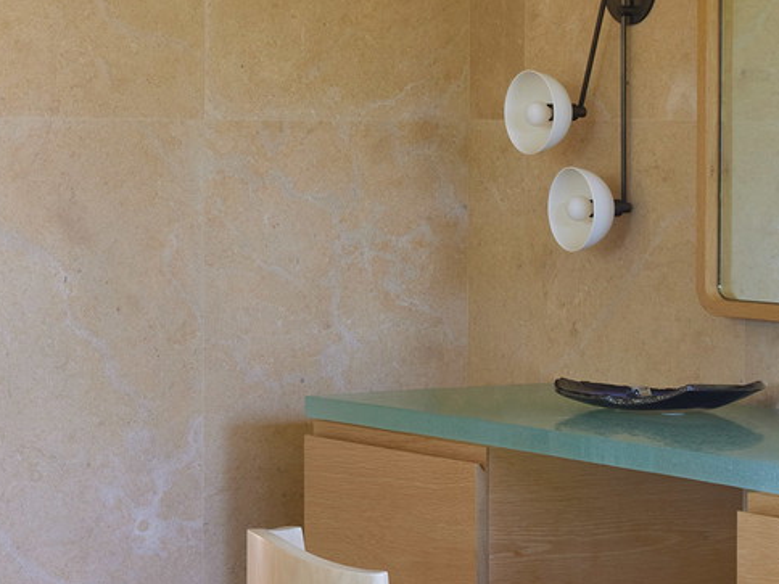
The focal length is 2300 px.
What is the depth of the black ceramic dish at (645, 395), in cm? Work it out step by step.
Edge pixels: (553, 387), (763, 391)
Actual size ≈ 32.0 cm
Size in the image = √((763 - 553)² + (391 - 387)²) = 210 px
Depth = focal length · actual size / size in the image = 2300 · 32.0 / 210 = 350.5 cm
